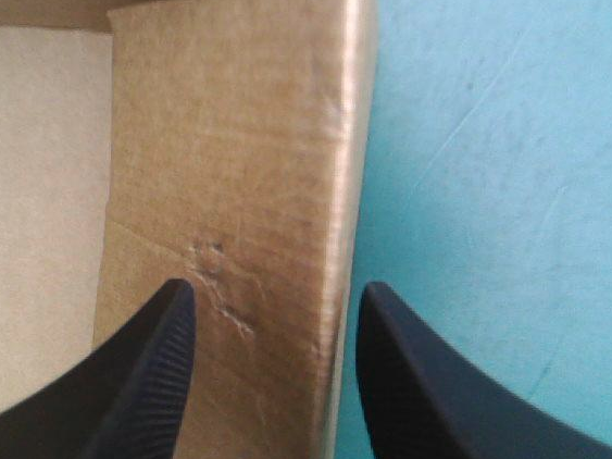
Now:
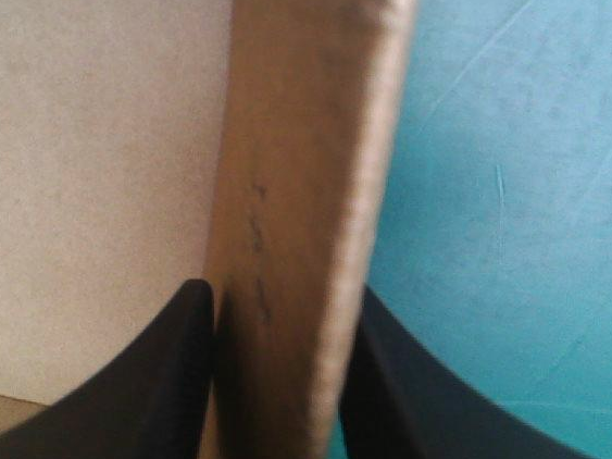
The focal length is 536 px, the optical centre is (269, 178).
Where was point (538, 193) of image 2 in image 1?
[500, 247]
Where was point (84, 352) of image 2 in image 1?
hidden
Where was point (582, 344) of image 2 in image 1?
[552, 370]
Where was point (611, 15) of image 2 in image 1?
[533, 116]
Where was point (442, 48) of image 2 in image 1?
[416, 144]
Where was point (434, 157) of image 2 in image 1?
[418, 224]
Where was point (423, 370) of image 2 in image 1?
on the gripper
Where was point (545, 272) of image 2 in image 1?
[514, 311]
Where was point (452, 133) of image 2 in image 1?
[430, 205]
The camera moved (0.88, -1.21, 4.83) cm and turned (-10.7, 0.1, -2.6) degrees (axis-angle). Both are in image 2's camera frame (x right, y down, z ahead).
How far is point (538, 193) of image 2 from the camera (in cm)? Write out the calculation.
In image 1: (500, 247)
Lens distortion: small
Corrected for the turn = (500, 247) rotated by (10.7, -0.1, 2.6) degrees = (496, 157)
Shift in x = 496 − 538 = -42 px
Pixels from centre = 496 − 269 = 227 px
Depth = (focal length × move right − pixels from centre × move ahead) ÷ shift = (536 × 0.88 − 227 × 4.83) ÷ (-42) = (471.68 − 1096.41) ÷ (-42) = -624.73 ÷ (-42) = 14.9 cm
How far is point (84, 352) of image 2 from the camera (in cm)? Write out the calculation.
In image 1: hidden, so can't triangulate
Depth ≈ 18.2 cm
